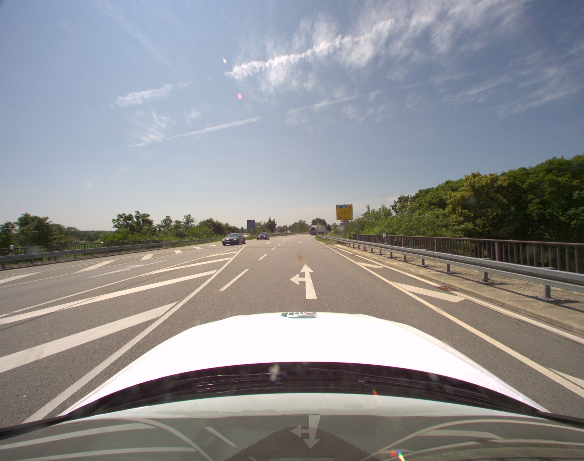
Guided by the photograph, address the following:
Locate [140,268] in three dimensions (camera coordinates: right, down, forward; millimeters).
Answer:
(-7067, 1751, 9949)

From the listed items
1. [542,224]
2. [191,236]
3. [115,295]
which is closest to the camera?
[115,295]

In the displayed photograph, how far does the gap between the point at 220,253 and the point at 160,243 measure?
15.1 m

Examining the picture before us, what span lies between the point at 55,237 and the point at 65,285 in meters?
45.0

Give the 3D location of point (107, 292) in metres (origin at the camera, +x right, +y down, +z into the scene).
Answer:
(-4.86, 1.60, 5.62)

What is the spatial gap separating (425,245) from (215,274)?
8.81 m

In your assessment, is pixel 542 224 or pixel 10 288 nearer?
pixel 10 288

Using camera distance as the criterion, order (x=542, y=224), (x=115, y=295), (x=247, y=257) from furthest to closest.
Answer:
1. (x=542, y=224)
2. (x=247, y=257)
3. (x=115, y=295)

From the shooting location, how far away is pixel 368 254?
12.6m

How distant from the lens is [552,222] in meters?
23.8

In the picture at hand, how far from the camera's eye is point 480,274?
18.8 feet

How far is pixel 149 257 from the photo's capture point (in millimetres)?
15085

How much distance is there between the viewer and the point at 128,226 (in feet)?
111

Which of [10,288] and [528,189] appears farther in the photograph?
[528,189]

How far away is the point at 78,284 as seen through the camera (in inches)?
266

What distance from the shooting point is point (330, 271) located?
25.9 ft

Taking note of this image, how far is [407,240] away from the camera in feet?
36.6

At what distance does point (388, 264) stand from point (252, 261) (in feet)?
20.9

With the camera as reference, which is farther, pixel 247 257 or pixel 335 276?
pixel 247 257

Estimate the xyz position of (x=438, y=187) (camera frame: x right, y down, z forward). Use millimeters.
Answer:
(29627, -8677, 45616)

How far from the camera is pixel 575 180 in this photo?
21.9 m

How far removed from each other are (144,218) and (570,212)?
166ft

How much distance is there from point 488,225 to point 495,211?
185 centimetres
